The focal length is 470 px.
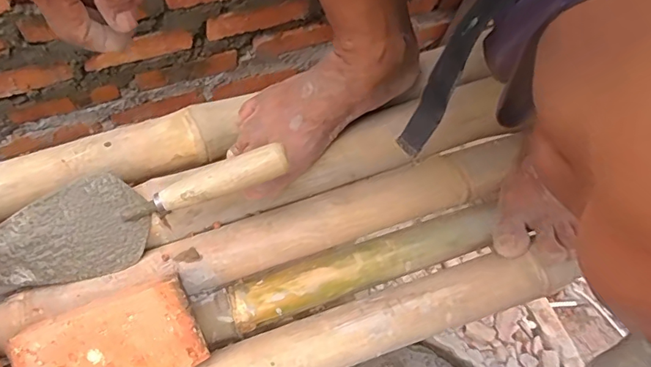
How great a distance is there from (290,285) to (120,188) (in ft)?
0.652

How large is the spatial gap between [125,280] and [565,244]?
0.448 m

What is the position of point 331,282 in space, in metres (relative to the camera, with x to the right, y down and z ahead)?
(0.005, 0.105, 0.500)

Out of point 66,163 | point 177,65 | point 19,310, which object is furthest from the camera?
point 177,65

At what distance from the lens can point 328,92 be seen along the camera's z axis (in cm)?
46.7

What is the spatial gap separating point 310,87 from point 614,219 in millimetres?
348

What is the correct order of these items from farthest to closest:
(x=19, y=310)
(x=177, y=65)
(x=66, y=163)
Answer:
(x=177, y=65)
(x=66, y=163)
(x=19, y=310)

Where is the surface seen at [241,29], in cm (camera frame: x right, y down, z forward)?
(-12.6, -22.7, 70.4)

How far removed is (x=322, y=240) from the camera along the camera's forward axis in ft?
1.645

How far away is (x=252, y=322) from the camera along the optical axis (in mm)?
472

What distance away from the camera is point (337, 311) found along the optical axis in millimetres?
475

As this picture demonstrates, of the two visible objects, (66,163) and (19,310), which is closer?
(19,310)

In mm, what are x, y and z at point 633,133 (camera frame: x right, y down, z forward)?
(99, -16, 171)

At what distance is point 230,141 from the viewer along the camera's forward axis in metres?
0.522

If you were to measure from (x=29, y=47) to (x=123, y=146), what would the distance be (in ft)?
0.708

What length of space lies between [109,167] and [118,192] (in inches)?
1.78

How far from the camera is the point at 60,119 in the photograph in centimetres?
69.1

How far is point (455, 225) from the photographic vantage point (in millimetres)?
540

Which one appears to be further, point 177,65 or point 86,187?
point 177,65

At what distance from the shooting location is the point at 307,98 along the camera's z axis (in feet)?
1.570

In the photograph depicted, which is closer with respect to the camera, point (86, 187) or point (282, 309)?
point (86, 187)

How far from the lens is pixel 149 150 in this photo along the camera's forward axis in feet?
1.607

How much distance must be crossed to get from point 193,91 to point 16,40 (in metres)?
0.286
